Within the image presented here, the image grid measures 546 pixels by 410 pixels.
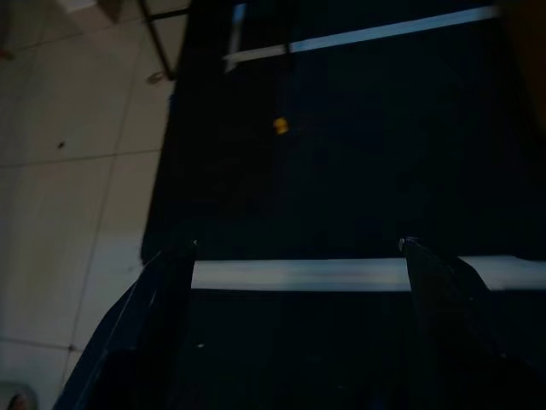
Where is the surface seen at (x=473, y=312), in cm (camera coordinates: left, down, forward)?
(-4.2, 2.3, 7.2)

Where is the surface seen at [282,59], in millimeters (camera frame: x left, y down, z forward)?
(-29, -413, 1009)

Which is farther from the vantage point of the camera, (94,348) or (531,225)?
(531,225)

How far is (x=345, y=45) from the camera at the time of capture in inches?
37.95

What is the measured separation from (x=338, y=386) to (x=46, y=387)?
2.586ft

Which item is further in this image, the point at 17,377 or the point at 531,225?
the point at 17,377

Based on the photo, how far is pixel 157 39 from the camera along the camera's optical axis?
40.76 inches

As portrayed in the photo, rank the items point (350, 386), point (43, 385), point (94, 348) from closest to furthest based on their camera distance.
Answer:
point (94, 348) → point (350, 386) → point (43, 385)

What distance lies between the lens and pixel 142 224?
0.982m

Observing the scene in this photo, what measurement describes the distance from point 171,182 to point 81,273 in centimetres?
39.1

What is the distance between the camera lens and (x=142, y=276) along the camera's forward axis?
0.281ft

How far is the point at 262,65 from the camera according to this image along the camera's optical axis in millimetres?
1024

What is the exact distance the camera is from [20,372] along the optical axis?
949 mm

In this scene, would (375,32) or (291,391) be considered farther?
(375,32)

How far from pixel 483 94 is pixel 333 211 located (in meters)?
0.435

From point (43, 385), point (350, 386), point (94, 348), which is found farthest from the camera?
point (43, 385)

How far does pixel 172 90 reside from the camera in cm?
110.7

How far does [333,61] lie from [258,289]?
0.646 metres

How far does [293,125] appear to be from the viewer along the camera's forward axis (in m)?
0.915

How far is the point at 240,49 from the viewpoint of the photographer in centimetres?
107.5

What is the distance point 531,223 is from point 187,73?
99.7 centimetres

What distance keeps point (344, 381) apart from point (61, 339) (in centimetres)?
78.6

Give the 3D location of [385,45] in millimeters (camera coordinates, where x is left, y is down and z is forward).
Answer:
(-303, -417, 928)
